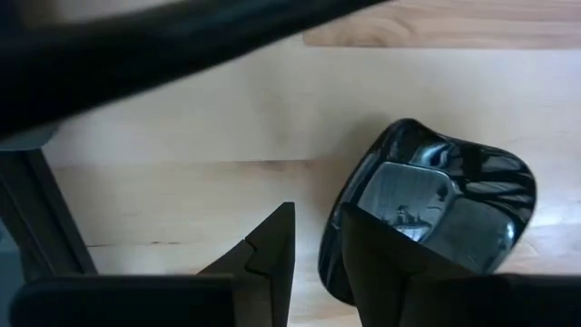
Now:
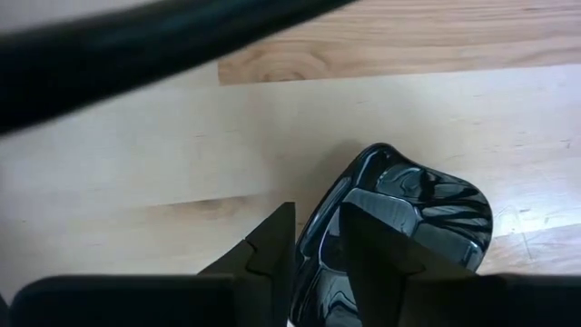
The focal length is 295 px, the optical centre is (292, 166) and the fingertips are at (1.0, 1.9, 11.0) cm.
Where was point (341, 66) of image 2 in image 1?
[422, 35]
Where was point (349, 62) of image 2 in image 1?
[431, 31]
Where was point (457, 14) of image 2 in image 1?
out of view
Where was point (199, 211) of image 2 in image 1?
[262, 170]
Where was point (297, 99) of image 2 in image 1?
[373, 66]
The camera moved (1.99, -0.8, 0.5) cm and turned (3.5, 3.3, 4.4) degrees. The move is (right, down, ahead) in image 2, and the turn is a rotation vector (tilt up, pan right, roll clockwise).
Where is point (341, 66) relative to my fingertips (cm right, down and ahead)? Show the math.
In image 1: (422, 35)
Lens distortion: small
Without the rotation = (422, 35) rotated by (-3.5, -3.3, -4.4) degrees = (390, 50)
Disparity in x = 390 − 341 = 49 px
Pixels from centre = 390 − 292 = 98 px
Depth = (focal length × move right − pixels from centre × move ahead) ÷ disparity = (295 × 1.99 − 98 × 0.5) ÷ 49 = (587.05 − 49) ÷ 49 = 538.05 ÷ 49 = 11.0 cm
Right of the camera = (x − centre x) × depth ÷ focal length = (341 − 292) × 11.0 ÷ 295 = 1.8 cm
Down from the camera = (y − centre y) × depth ÷ focal length = (66 − 166) × 11.0 ÷ 295 = -3.7 cm
From the fingertips = (right, down, depth) − fingertips = (1.8, -3.7, 11.0) − (1.0, 1.9, 11.0) = (0.8, -5.6, 0.0) cm
Between the fingers? no
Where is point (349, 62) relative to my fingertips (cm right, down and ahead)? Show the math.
In image 1: (431, 31)
Lens distortion: small
Without the rotation = (431, 31) rotated by (-3.5, -3.3, -4.4) degrees = (398, 46)
Disparity in x = 398 − 349 = 49 px
Pixels from centre = 398 − 292 = 106 px
Depth = (focal length × move right − pixels from centre × move ahead) ÷ disparity = (295 × 1.99 − 106 × 0.5) ÷ 49 = (587.05 − 53) ÷ 49 = 534.05 ÷ 49 = 10.9 cm
Right of the camera = (x − centre x) × depth ÷ focal length = (349 − 292) × 10.9 ÷ 295 = 2.1 cm
Down from the camera = (y − centre y) × depth ÷ focal length = (62 − 166) × 10.9 ÷ 295 = -3.8 cm
From the fingertips = (right, down, depth) − fingertips = (2.1, -3.8, 10.9) − (1.0, 1.9, 11.0) = (1.1, -5.7, -0.1) cm
Between the fingers? no
